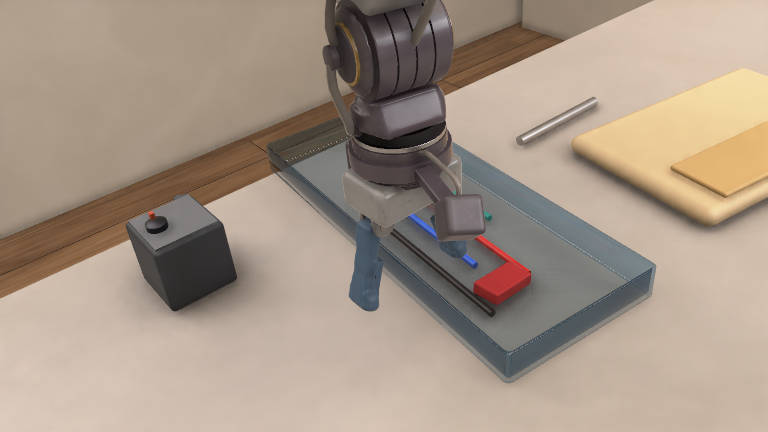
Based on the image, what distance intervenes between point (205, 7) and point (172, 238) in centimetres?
171.7

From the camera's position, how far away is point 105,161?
219.3 cm

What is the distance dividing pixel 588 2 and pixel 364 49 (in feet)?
8.434

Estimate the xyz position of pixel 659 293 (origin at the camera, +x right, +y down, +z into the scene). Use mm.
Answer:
(244, 69, 637)

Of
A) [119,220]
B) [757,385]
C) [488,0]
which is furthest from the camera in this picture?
[488,0]

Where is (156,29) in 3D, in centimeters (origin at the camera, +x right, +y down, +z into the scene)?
(-67.2, -55.1, 212.4)

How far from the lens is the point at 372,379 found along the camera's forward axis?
0.584 meters

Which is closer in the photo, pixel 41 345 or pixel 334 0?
pixel 334 0

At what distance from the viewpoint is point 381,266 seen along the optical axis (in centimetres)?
51.0

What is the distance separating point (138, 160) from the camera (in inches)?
88.98

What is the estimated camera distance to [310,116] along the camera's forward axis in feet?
8.393

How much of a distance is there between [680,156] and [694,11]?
1.652 ft

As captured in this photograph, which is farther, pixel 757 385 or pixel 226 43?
pixel 226 43

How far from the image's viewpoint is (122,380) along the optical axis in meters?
0.607

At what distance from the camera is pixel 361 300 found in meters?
0.514

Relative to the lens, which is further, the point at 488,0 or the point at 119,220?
the point at 488,0

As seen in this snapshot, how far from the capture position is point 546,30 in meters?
2.970

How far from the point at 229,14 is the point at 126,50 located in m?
0.343

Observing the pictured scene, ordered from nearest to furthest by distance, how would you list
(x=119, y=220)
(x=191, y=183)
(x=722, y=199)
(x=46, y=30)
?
(x=722, y=199) < (x=46, y=30) < (x=119, y=220) < (x=191, y=183)

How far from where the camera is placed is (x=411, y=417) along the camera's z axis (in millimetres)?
549

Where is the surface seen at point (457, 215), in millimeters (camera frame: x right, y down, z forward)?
(42, 0, 412)

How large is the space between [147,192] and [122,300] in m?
1.621

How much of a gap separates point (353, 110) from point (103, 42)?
182.0 centimetres
